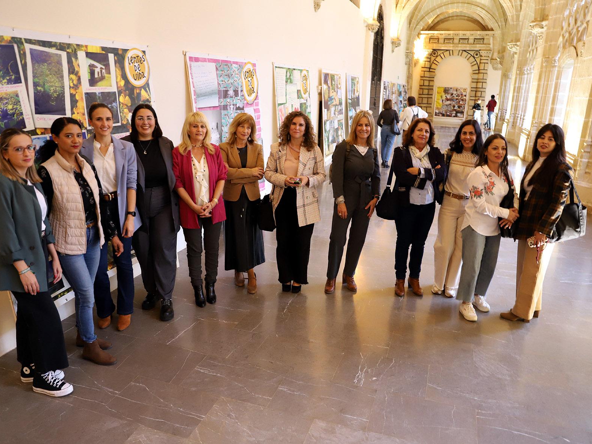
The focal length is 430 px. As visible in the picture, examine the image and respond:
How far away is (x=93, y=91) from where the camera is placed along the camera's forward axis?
369 centimetres

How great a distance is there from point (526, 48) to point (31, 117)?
19.8m

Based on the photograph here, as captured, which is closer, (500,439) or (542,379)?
(500,439)

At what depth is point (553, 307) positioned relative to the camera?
13.6 feet

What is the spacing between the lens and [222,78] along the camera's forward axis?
5673 millimetres

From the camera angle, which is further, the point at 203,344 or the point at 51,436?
the point at 203,344

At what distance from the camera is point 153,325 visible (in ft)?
12.1

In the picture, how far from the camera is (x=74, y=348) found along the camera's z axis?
331 cm

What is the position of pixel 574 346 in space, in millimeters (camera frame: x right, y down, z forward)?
(2256, 1007, 3533)

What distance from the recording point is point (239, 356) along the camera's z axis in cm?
328

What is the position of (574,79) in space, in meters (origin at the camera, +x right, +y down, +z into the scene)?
(5.83, -2.99, 9.10)

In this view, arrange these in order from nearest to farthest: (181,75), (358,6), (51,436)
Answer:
(51,436) → (181,75) → (358,6)

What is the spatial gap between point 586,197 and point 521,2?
16775 millimetres

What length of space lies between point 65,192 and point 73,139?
353 millimetres

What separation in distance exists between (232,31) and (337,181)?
3228 millimetres

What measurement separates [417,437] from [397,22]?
1953 centimetres

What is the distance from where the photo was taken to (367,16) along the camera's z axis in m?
13.0

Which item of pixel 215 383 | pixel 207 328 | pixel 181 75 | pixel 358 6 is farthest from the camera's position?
pixel 358 6

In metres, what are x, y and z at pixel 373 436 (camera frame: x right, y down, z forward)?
(0.46, 1.27, 2.55)

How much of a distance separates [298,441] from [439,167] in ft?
8.28

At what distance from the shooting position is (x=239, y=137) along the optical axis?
3.87 meters

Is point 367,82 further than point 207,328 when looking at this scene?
Yes

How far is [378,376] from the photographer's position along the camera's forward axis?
3097mm
